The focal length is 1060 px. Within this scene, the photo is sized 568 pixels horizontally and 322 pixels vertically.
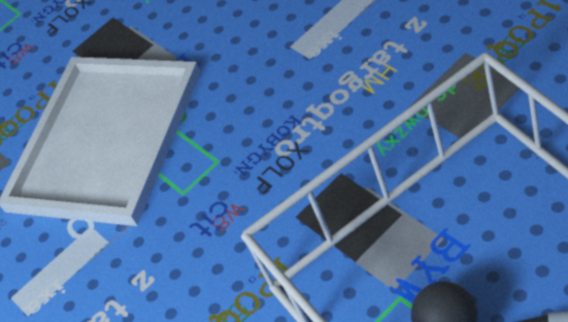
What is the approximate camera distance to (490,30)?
0.84m

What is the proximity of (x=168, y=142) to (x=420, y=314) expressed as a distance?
28.4 centimetres

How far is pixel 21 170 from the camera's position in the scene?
87.1cm

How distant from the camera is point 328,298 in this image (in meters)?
0.74

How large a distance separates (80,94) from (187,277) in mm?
227

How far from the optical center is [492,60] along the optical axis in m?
0.73

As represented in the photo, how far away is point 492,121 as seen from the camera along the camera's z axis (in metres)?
0.78

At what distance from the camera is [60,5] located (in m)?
1.01

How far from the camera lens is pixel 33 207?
33.29 inches

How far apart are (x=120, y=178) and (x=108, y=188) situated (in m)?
0.01

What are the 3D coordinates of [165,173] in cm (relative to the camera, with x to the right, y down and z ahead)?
(-9.4, 1.0, 84.5)

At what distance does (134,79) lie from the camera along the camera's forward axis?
3.001 feet

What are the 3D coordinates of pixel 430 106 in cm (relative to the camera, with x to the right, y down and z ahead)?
(10.1, -3.7, 72.9)

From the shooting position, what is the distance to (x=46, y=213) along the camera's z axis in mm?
847

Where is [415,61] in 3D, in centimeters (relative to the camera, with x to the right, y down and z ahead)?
(10.5, -7.9, 84.5)
